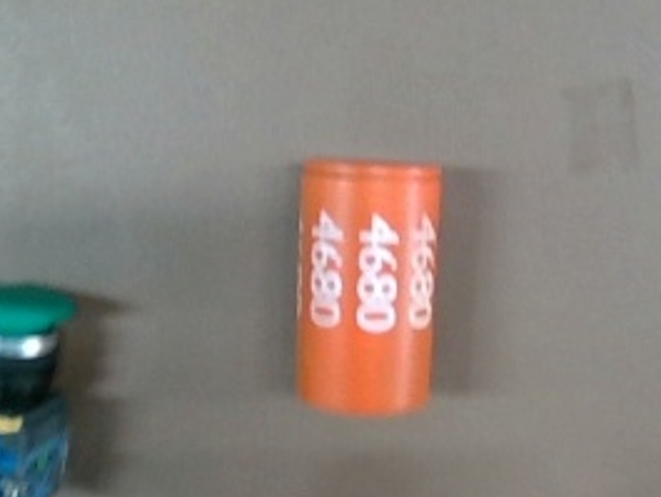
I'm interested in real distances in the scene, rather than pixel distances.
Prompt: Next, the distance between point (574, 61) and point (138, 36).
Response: ~150 mm

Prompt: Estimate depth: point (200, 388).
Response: ~365 mm

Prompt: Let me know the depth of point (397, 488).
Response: ~354 mm

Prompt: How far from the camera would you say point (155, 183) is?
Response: ~358 mm

